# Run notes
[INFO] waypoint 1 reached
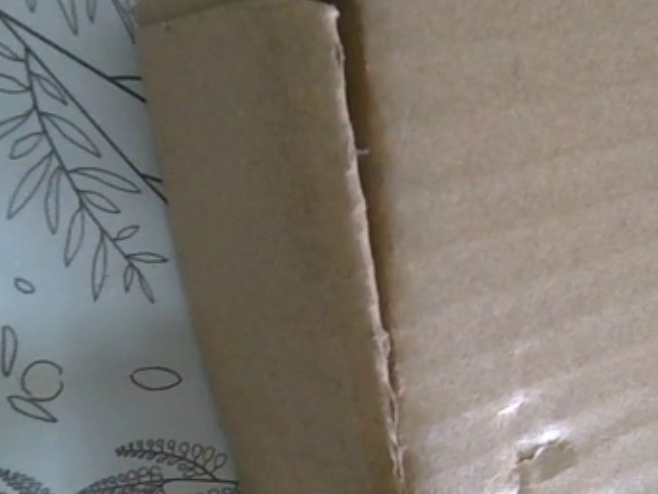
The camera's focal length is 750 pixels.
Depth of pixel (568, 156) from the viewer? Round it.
~0.09 m.
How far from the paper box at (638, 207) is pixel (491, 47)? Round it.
~0.03 m.
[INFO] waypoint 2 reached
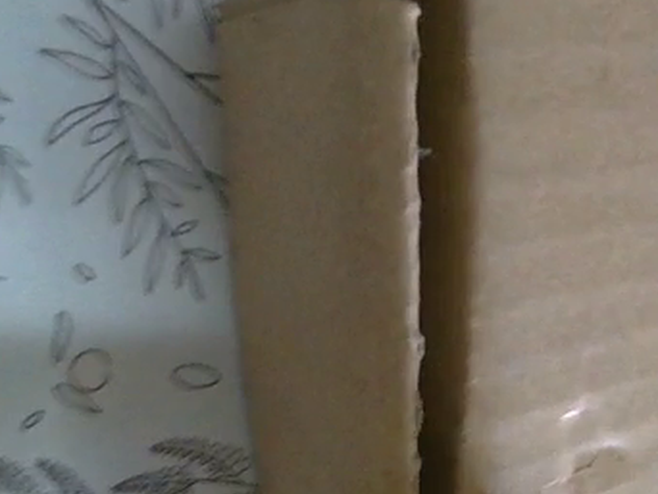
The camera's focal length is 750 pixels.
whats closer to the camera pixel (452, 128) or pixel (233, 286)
Pixel (452, 128).
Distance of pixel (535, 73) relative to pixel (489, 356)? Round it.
~0.03 m.
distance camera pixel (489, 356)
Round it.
~0.08 m.
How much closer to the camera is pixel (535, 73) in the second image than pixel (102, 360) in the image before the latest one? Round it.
0.03 m.
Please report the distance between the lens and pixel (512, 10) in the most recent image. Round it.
~0.08 m.
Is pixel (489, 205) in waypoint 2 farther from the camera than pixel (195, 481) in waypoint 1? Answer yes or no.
No.
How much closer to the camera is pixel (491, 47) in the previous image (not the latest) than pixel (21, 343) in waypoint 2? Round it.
0.02 m.
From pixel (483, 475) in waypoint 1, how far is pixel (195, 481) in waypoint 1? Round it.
~0.05 m.
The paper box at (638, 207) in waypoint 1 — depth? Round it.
~0.10 m.
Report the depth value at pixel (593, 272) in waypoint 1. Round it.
~0.10 m.
